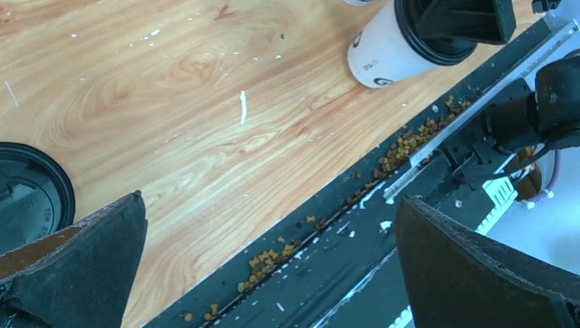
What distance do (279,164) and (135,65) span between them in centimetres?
16.2

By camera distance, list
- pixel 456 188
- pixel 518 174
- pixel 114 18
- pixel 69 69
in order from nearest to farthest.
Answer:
pixel 69 69 → pixel 114 18 → pixel 456 188 → pixel 518 174

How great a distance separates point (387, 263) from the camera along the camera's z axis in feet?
1.490

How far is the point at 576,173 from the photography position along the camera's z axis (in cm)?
63.7

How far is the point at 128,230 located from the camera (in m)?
0.128

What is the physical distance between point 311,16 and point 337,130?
0.132m

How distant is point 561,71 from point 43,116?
505 mm

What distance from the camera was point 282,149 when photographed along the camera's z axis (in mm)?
429

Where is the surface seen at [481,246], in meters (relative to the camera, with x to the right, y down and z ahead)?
(0.044, 0.019, 0.101)

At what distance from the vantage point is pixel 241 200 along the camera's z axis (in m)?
0.400

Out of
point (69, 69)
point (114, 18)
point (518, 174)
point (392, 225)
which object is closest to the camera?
point (69, 69)

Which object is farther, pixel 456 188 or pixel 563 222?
pixel 563 222

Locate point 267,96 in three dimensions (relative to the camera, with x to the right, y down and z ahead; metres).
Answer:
(-0.022, -0.068, 0.433)

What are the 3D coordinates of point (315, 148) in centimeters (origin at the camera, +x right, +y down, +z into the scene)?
(2.5, -1.6, 44.7)

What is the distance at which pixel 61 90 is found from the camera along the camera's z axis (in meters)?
0.348

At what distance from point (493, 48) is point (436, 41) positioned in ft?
1.003

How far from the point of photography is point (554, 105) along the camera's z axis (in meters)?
0.460

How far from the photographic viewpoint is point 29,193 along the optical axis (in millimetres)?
301

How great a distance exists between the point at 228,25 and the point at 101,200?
210 millimetres

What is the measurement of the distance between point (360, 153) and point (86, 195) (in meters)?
0.274

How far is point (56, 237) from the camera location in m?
0.100

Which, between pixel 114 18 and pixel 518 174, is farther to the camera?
pixel 518 174

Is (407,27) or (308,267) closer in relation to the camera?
(407,27)
